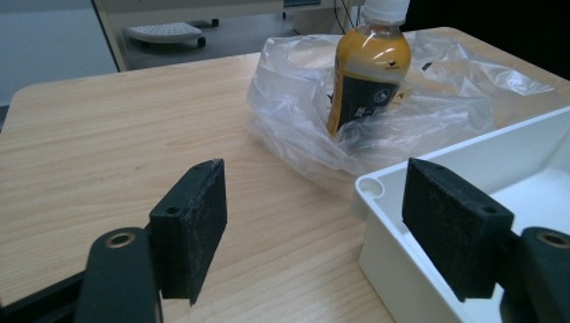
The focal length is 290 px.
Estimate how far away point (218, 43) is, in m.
1.869
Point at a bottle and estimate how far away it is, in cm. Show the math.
Pixel: (373, 58)
Opposite edges: (336, 64), (406, 73)
Apparent size = √((406 - 336)² + (73 - 64)²) = 71 px
Actual size ≈ 5.4 cm
Distance from the camera = focal length × actual size / apparent size = 290 × 5.4 / 71 = 22.1 cm
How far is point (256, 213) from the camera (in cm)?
26.4
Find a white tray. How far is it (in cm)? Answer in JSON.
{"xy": [514, 160], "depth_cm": 27.7}
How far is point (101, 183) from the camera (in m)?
0.278
